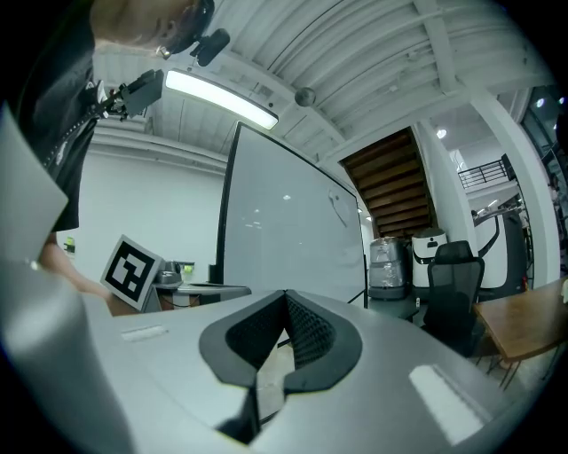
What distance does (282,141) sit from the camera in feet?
5.250

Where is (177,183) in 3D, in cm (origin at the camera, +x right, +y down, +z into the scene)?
(-165.5, -64.7, 168.1)

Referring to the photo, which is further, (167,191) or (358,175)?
(358,175)

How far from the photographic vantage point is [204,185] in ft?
6.341

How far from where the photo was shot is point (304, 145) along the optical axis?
1.957m

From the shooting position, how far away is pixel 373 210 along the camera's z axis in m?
2.490

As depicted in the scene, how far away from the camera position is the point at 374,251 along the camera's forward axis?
196.9cm

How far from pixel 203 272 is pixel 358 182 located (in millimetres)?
2973

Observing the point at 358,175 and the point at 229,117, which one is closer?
the point at 229,117

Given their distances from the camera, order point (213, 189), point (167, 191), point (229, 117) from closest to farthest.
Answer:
1. point (229, 117)
2. point (167, 191)
3. point (213, 189)

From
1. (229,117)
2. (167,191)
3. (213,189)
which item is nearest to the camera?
(229,117)

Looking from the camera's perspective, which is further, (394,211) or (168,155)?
(394,211)

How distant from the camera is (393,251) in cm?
175.8

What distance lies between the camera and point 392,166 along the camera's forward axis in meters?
1.790

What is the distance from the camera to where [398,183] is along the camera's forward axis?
73.97 inches

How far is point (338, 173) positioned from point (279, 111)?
1451 mm

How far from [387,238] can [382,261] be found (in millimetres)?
389

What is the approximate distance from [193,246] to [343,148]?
2.528m

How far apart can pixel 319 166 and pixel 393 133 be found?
4.113 ft

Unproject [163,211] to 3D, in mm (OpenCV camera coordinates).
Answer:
(-1706, -194, 1503)

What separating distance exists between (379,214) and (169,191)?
146.66 inches

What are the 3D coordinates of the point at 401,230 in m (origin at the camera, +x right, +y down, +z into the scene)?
(2.391, 0.100, 2.246)

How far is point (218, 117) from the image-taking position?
1.360m
